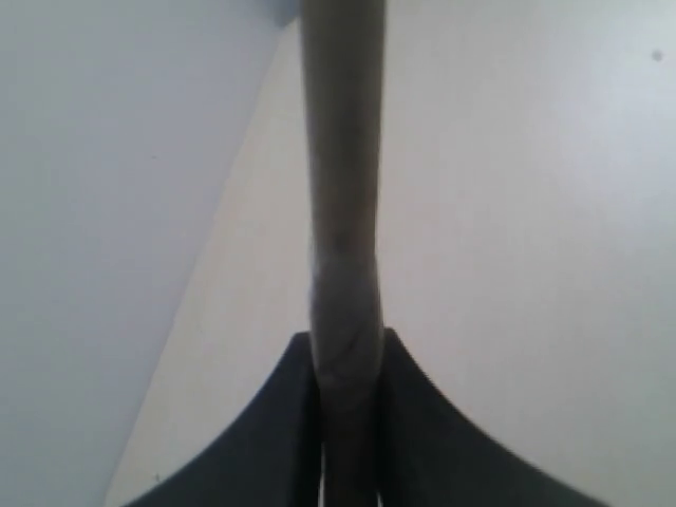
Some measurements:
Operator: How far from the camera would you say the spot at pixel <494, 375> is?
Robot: Estimated at 21.9 cm.
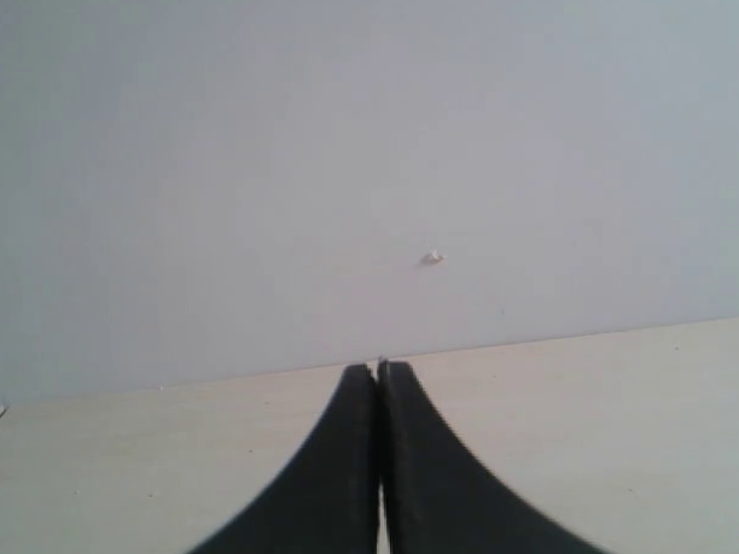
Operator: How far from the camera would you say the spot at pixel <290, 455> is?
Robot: Estimated at 57.7 cm.
